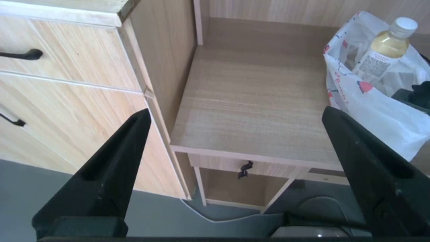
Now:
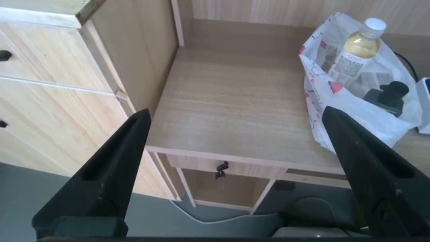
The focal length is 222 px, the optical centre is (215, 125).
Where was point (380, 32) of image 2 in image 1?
[411, 32]
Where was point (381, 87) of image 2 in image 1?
[413, 86]
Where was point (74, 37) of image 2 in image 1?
[112, 35]
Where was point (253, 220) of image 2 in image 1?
[261, 220]
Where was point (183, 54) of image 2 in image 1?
[202, 52]
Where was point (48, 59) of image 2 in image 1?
[79, 58]
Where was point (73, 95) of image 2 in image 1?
[99, 94]
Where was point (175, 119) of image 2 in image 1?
[198, 119]
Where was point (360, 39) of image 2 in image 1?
[388, 39]
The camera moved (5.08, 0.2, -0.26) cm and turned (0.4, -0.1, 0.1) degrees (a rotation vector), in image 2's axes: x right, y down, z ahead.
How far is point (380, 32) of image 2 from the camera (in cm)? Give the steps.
Same point in image 1: (411, 32)
Lens distortion: small
Corrected for the turn = (411, 32) rotated by (-0.4, 0.1, -0.1) degrees = (411, 33)
Disparity in x = 411 - 380 = 31 px
Pixels from centre = 411 - 215 = 196 px
Depth = (focal length * move right - pixels from centre * move ahead) / disparity = (222 * 5.08 - 196 * (-0.26)) / 31 = (1127.76 - (-50.96)) / 31 = 1178.72 / 31 = 38.0 cm
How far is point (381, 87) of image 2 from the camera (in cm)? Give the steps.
Same point in image 1: (413, 86)
Lens distortion: small
Corrected for the turn = (413, 86) rotated by (-0.4, 0.1, -0.1) degrees = (413, 87)
Disparity in x = 413 - 381 = 32 px
Pixels from centre = 413 - 215 = 198 px
Depth = (focal length * move right - pixels from centre * move ahead) / disparity = (222 * 5.08 - 198 * (-0.26)) / 32 = (1127.76 - (-51.48)) / 32 = 1179.24 / 32 = 36.9 cm
